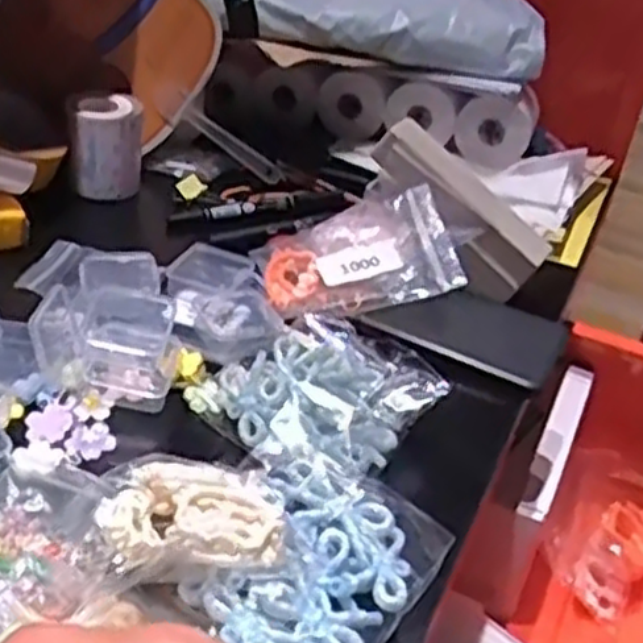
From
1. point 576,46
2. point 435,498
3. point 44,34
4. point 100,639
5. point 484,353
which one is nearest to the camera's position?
point 100,639

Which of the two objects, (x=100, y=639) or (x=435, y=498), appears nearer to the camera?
(x=100, y=639)

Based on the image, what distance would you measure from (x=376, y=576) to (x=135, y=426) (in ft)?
0.510

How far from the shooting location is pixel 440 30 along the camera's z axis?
684 mm

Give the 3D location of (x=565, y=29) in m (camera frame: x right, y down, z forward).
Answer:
(0.221, -0.265, 0.847)

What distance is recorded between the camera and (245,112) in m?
0.777

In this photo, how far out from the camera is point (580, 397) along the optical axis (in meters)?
0.655

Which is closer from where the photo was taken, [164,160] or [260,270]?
[260,270]

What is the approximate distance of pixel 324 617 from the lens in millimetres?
372

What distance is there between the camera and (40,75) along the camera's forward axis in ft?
2.145

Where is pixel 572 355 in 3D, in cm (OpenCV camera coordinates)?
(18.6, 2.5, 69.7)

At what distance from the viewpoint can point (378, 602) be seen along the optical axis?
0.385 m

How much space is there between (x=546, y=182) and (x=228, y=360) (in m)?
0.293

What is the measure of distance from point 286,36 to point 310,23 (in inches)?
0.79

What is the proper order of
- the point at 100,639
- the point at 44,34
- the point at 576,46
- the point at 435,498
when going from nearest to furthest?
the point at 100,639, the point at 435,498, the point at 44,34, the point at 576,46

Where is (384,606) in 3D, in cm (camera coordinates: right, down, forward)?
(2.5, 11.7, 38.3)

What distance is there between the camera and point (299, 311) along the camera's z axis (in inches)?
21.56

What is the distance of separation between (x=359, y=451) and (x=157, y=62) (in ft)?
1.178

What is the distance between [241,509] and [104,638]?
119 mm

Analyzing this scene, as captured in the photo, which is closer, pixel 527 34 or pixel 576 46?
pixel 527 34

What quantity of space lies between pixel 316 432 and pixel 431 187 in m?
0.195

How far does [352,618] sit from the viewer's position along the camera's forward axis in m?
0.375

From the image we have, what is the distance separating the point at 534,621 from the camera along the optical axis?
62.9 cm
